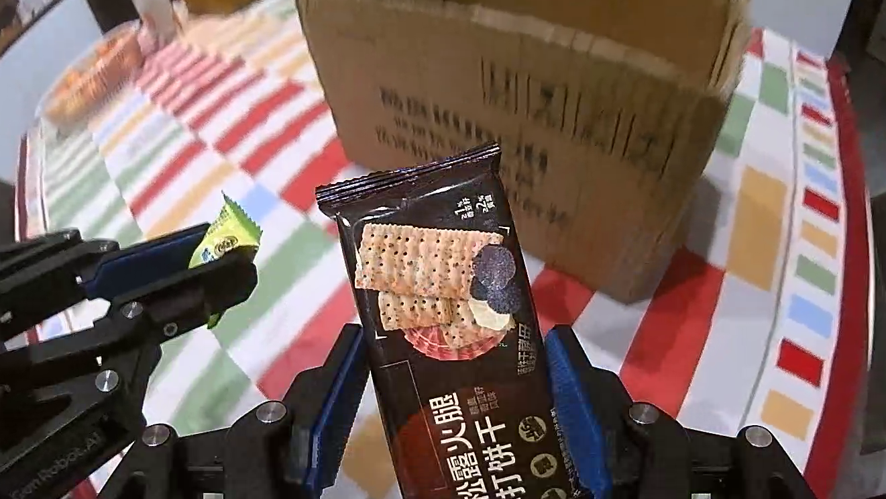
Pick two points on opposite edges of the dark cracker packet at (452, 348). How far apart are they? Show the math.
Actual size ≈ 4.9 cm
Endpoints: (371, 369), (538, 326)
Apparent size = √((538 − 371)² + (369 − 326)²) = 172 px
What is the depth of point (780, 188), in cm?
26.9
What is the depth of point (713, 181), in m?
0.28
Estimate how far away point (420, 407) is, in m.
0.11
